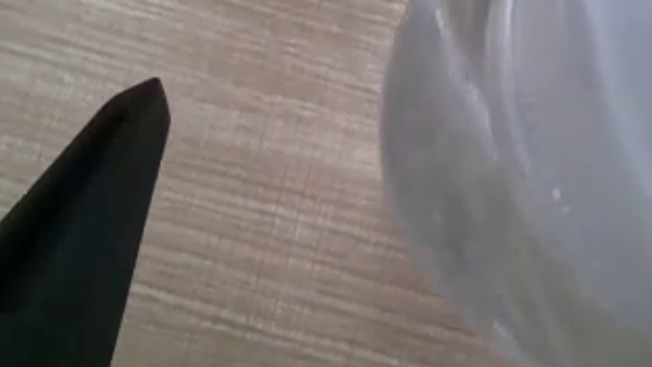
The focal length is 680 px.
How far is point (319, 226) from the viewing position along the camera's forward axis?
0.203 m

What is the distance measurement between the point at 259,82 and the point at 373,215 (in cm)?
5.3

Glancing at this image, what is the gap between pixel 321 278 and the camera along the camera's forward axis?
202 mm

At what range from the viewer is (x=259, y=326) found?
7.99 inches

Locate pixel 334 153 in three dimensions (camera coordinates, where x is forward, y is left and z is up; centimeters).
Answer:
(20.4, -0.3, 0.9)

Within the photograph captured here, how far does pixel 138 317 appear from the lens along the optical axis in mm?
206

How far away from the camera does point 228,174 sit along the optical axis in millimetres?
207

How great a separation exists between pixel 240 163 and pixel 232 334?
1.95 inches

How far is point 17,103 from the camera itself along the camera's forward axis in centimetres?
21.4

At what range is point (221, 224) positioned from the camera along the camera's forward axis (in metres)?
0.206

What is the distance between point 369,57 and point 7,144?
113 mm

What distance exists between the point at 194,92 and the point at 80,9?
4.6cm

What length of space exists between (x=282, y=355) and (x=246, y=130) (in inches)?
2.62

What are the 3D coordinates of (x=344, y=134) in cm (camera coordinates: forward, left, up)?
(20.4, -0.6, 1.5)

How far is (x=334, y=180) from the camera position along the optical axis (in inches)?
8.02

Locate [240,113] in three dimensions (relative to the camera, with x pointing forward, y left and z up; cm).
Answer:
(20.8, 2.5, 2.1)

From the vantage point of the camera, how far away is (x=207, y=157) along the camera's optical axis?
0.208 m

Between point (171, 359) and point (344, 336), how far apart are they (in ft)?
0.165
